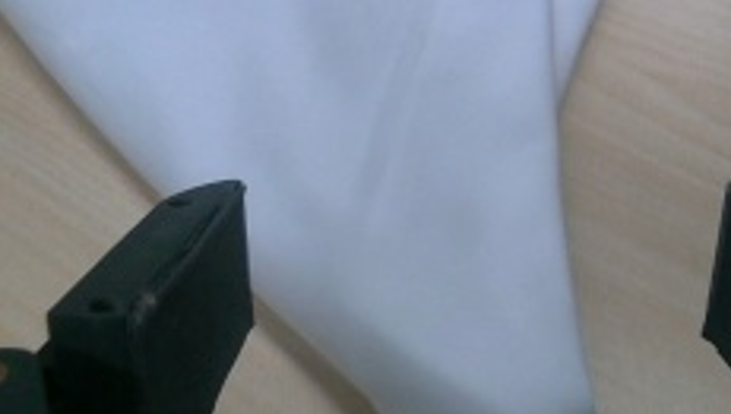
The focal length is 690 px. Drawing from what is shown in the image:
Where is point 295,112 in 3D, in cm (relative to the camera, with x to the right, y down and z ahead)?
(-1.6, -2.3, 16.3)

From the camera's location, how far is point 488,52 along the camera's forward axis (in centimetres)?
17.7

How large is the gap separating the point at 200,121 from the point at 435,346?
78 millimetres

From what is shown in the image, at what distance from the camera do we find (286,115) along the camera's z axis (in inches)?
6.43

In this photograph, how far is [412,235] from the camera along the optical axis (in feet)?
0.477

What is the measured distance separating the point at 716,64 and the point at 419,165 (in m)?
0.097

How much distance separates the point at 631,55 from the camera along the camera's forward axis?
190 millimetres

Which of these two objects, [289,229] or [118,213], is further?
[118,213]

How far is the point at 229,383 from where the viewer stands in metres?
0.155

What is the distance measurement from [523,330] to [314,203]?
0.052m

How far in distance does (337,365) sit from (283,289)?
0.019 metres

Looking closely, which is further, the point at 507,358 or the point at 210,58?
the point at 210,58

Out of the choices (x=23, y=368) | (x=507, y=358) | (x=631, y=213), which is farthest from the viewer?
(x=631, y=213)

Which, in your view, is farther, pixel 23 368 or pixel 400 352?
pixel 400 352

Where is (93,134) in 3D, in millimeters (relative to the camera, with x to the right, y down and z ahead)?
(-74, -20, 195)

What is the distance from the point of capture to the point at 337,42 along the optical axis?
176mm

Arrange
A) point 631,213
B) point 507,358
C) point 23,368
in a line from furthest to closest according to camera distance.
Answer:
1. point 631,213
2. point 507,358
3. point 23,368

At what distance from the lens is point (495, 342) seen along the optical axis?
0.425 ft

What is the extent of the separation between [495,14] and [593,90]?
3.4 cm

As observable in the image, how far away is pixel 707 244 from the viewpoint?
161 millimetres

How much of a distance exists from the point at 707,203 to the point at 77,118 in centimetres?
17.1

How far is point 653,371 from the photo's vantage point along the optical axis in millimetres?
148

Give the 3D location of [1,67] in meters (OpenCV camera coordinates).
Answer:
(-0.108, -0.042, 0.211)
